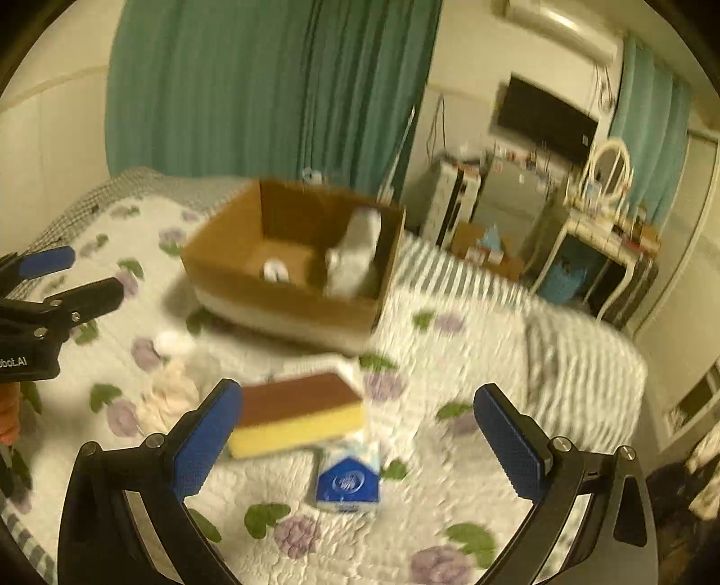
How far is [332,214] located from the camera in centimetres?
38.0

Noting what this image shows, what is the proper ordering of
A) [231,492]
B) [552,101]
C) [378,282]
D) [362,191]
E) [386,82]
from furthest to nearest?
[362,191], [386,82], [552,101], [378,282], [231,492]

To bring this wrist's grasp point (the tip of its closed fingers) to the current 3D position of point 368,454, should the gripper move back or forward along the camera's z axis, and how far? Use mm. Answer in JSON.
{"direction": "forward", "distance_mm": 88}

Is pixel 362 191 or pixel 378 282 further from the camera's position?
pixel 362 191

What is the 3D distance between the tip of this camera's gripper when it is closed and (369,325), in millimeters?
127

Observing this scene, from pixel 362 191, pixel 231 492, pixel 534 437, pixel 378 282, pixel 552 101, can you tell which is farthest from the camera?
pixel 362 191

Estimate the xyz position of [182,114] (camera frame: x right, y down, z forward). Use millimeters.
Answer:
(-839, -884, 884)

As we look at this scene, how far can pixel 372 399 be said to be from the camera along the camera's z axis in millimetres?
291

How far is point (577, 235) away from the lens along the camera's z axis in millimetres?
1329

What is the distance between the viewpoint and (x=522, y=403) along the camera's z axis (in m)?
0.244

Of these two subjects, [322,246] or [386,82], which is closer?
[322,246]

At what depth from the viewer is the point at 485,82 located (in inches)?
51.50

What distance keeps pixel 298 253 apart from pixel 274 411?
0.286 metres

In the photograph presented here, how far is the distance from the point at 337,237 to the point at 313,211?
54 mm

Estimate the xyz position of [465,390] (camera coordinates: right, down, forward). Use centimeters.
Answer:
(11.9, 10.0, 28.4)

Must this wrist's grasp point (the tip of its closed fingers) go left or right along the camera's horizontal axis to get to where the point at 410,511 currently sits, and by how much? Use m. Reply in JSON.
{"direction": "right", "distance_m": 0.041}

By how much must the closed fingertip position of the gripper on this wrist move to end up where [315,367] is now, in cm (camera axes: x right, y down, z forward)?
(-4.5, 2.9, 13.5)

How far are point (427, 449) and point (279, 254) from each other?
13.22 inches

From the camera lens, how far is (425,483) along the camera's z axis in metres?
0.207

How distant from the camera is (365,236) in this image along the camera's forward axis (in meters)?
0.333

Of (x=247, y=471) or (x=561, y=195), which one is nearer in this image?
(x=247, y=471)

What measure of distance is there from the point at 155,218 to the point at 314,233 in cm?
29.4

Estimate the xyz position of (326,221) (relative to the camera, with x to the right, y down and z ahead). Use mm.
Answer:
(-47, -117, 389)

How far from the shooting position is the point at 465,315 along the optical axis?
0.362 meters

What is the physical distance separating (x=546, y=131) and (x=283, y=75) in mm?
1849

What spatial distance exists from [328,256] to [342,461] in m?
0.250

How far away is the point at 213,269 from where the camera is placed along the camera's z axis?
9.53 inches
